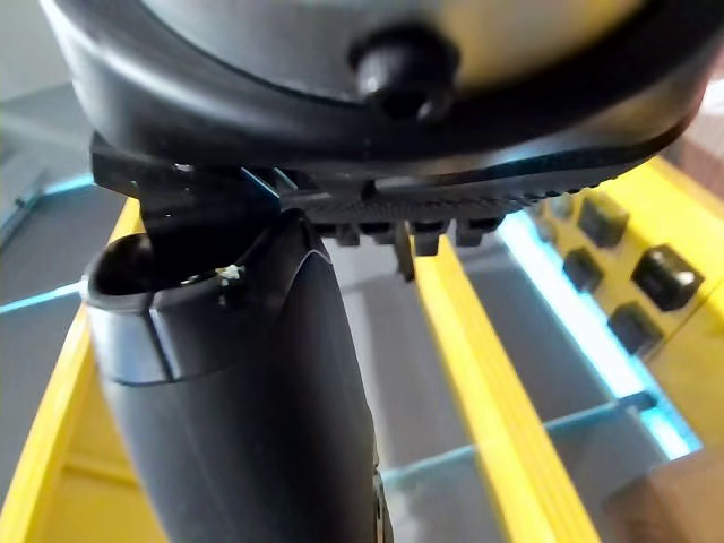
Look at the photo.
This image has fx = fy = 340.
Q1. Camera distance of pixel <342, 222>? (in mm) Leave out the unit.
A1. 83

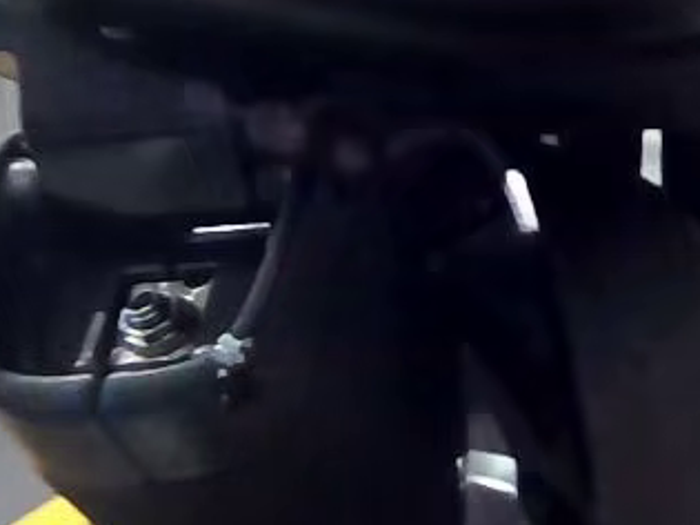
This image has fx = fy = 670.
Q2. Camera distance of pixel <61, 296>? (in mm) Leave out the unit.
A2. 68

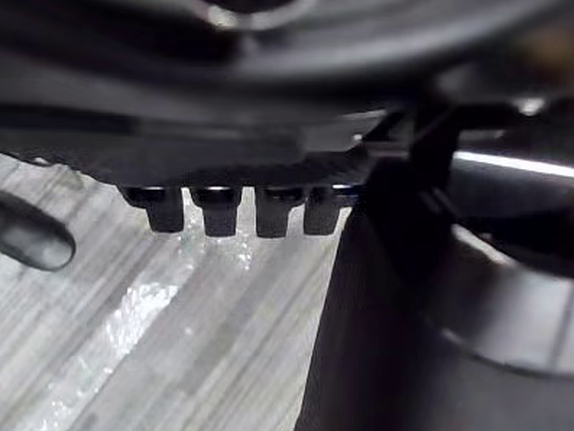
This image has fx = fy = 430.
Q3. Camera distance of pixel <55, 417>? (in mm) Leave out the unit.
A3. 538

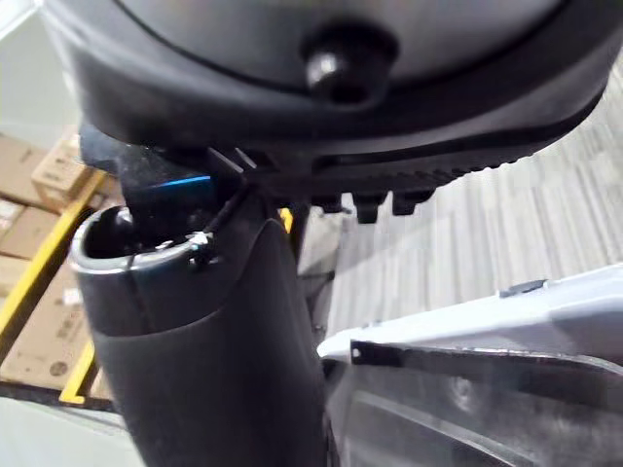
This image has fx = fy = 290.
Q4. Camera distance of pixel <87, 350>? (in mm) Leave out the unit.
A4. 890

